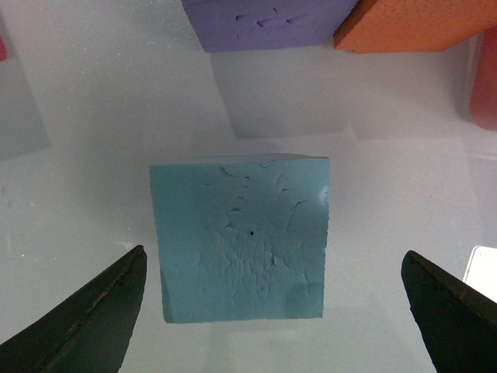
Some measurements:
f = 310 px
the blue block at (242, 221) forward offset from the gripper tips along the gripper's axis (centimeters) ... 1
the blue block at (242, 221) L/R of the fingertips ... left
